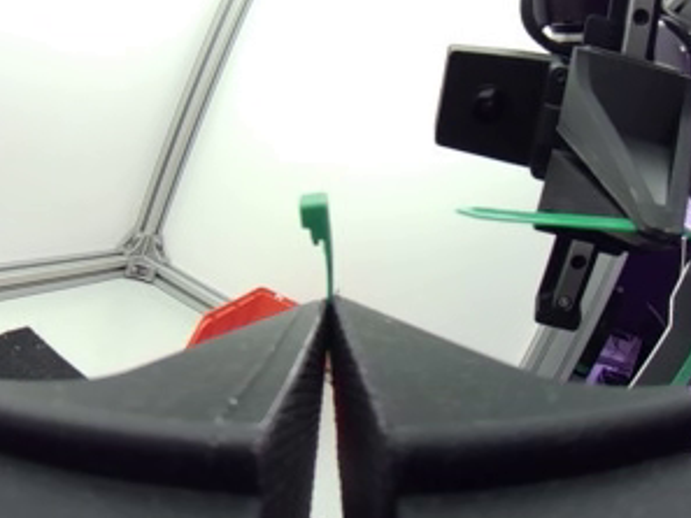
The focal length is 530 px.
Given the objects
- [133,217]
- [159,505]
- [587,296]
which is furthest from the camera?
[133,217]

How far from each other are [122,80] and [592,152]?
748 mm

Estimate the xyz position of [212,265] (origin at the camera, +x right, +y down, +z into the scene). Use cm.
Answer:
(-23.9, 1.6, 93.8)

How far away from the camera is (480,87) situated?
0.205 m

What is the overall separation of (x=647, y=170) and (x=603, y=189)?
0.014 meters

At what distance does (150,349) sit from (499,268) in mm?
541

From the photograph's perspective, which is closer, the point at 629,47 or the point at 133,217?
the point at 629,47

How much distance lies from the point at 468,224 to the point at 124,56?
1.946 ft

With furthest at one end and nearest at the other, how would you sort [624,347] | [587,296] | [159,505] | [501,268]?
[624,347]
[501,268]
[587,296]
[159,505]

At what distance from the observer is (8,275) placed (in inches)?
24.61

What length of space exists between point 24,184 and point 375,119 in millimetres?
553

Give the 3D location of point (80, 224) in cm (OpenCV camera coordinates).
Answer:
(-43.1, -4.5, 78.4)

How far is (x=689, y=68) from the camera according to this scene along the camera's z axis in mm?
243

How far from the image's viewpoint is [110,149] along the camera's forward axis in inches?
30.47

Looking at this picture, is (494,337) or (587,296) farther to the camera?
(494,337)

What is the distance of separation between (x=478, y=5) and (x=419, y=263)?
43.3cm

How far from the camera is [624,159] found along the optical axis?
0.126m

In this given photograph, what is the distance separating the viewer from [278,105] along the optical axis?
2.863ft

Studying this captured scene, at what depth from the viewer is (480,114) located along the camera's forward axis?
0.210 m

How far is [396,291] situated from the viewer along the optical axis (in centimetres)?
85.7

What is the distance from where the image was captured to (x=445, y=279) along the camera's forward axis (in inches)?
32.91

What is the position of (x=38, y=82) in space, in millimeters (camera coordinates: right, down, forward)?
(-398, -214, 569)

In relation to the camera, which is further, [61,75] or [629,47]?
[61,75]
